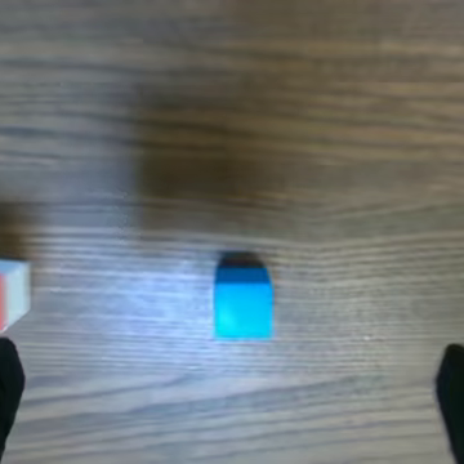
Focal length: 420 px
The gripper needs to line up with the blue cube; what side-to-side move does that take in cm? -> Roughly 0.7 centimetres right for the blue cube.
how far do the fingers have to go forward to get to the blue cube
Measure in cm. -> I'd say 7.6 centimetres.
